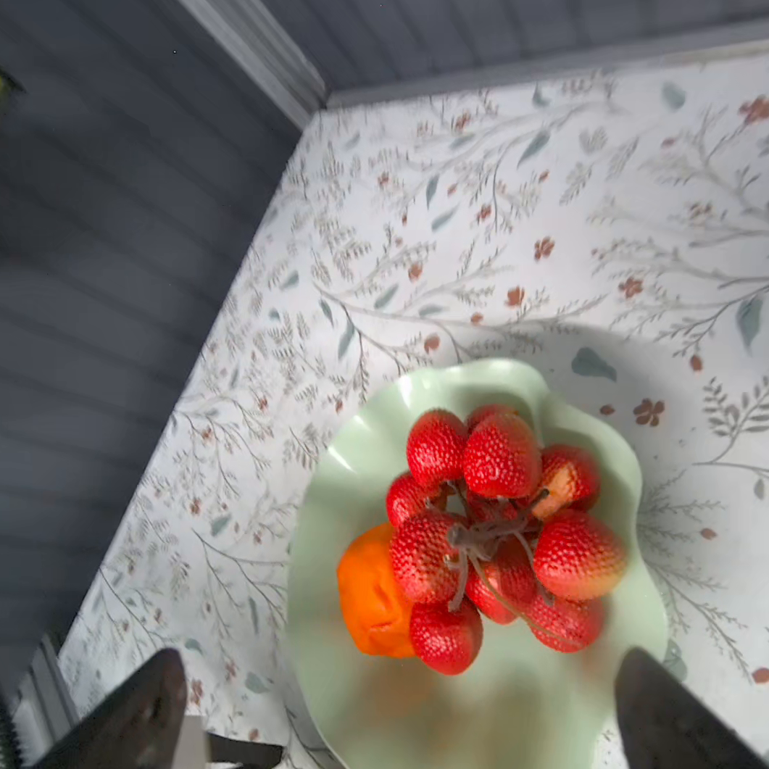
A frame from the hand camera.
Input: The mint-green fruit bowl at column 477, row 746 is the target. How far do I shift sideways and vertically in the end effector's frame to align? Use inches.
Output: right 1.6; down 6.9
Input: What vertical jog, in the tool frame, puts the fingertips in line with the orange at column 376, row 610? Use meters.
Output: down 0.135
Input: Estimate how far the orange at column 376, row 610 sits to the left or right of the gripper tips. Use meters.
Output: left 0.012
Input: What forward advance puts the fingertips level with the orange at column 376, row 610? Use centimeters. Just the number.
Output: 13.3
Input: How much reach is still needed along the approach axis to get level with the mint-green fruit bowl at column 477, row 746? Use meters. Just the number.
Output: 0.087
